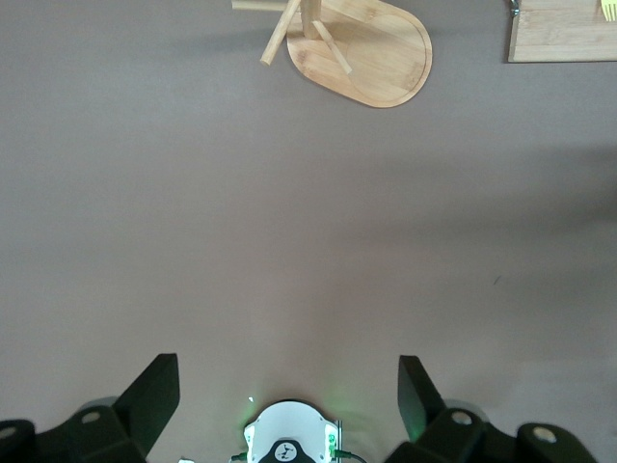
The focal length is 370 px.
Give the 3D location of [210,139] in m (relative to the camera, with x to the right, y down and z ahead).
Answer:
(-0.161, -0.154, 0.596)

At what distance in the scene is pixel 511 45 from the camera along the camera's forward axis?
0.547m

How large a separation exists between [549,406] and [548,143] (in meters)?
0.529

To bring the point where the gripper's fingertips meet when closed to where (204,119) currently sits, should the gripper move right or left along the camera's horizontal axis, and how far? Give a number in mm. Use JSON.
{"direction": "left", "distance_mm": 158}

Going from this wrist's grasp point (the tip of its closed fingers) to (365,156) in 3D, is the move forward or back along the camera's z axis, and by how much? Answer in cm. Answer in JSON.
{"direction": "forward", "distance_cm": 44.0}

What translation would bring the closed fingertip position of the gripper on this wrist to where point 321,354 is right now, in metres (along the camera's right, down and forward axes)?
(0.029, 0.165, 0.551)

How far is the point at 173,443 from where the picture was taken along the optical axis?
780 mm

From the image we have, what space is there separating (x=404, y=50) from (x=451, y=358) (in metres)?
0.553

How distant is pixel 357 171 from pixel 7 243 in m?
0.619

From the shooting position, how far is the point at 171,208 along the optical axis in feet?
2.064

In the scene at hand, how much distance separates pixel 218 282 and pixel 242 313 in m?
0.075

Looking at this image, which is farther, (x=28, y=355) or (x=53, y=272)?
(x=28, y=355)

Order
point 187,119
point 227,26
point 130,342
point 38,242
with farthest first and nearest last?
point 130,342, point 38,242, point 187,119, point 227,26

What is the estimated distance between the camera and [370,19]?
538 millimetres

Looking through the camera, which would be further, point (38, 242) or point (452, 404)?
point (452, 404)

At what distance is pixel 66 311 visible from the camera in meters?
0.687

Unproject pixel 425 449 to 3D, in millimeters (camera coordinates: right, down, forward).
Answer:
(27, 50, 86)

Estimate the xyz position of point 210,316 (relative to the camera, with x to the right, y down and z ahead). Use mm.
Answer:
(-187, 150, 690)

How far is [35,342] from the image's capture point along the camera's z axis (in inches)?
27.84

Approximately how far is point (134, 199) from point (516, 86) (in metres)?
0.638

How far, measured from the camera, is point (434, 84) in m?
0.571

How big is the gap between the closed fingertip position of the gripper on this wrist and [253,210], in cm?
48.6

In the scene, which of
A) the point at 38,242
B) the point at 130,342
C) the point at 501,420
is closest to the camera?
the point at 38,242

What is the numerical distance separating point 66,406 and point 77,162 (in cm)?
50.2

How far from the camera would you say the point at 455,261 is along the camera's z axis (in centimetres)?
65.8

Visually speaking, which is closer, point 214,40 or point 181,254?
point 214,40

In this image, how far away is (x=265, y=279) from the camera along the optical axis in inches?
26.28
